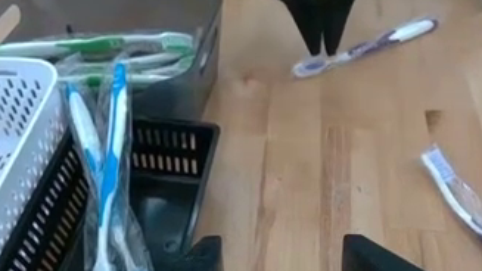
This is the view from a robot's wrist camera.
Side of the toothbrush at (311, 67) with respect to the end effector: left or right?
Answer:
right
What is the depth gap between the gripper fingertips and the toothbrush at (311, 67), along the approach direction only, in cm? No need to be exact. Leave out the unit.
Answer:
38
